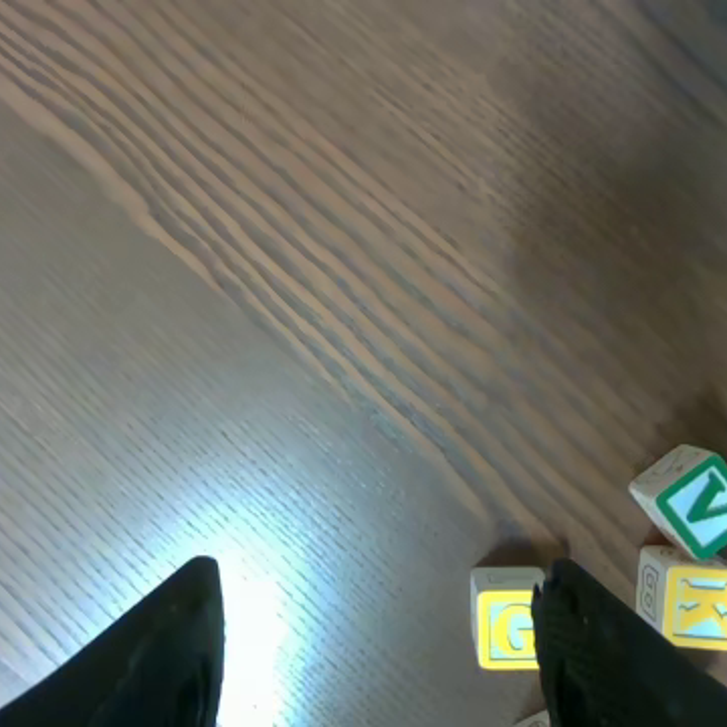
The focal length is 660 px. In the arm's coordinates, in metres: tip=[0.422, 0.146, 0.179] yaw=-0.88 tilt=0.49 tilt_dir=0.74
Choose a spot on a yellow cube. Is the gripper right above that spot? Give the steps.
Yellow cube: at (689, 598)
Going straight down, the gripper lands at: (382, 457)
Offset right in the picture ≈ 0.115 m
Offset up in the picture ≈ -0.049 m
Picture right, in the arm's axes = (cos(yaw), sin(yaw)) = (cos(-0.88), sin(-0.88)) = (0.637, -0.771)
Picture up, in the arm's axes = (-sin(yaw), cos(yaw)) = (0.771, 0.637)
Move = offset right * picture right + offset up * picture up = 0.115 * (0.637, -0.771) + (-0.049) * (0.771, 0.637) = (0.035, -0.120) m
New position = tip + move = (0.422, 0.146) + (0.035, -0.120) = (0.457, 0.026) m
Distance to move = sqrt(0.035^2 + (-0.120)^2) = 0.125 m
Lined up (within 0.02 m)? 0.125 >= 0.02, so no
